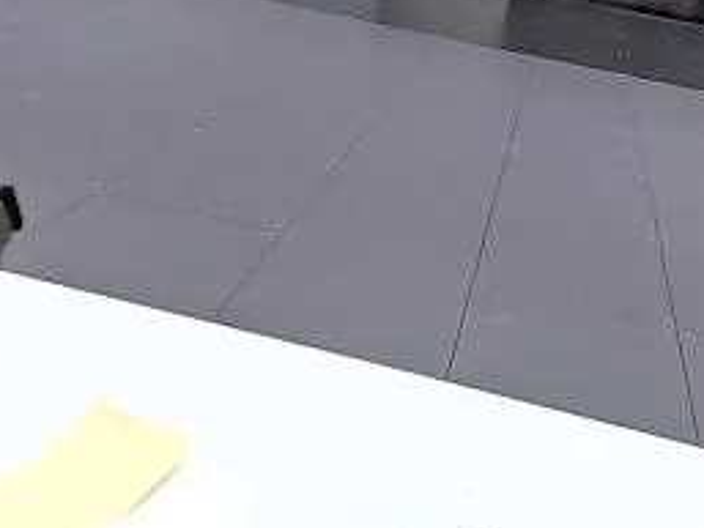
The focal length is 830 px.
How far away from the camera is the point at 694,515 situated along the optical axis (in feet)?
1.216

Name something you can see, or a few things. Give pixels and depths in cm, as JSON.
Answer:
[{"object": "yellow note", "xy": [56, 491], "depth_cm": 35.0}]

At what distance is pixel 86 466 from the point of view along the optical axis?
36.0 cm

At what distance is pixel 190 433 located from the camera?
1.265ft

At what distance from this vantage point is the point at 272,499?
35.8cm

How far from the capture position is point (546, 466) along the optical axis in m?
0.389
